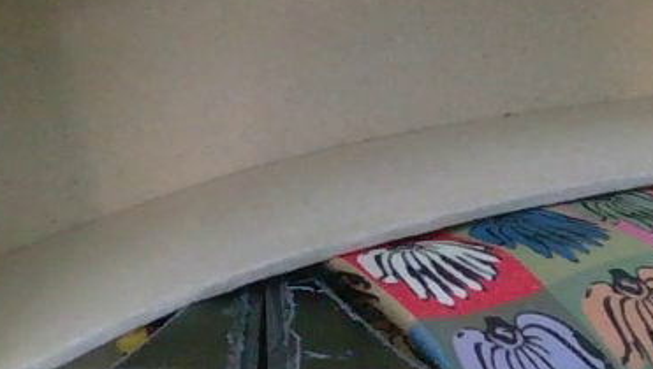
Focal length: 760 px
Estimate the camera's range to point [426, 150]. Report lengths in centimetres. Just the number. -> 14.5
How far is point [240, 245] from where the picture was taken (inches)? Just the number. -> 4.7
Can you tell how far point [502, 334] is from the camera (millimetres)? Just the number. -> 100
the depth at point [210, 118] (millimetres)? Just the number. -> 140
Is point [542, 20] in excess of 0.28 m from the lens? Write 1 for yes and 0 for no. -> 0
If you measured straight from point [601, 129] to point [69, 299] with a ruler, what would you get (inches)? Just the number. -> 4.1
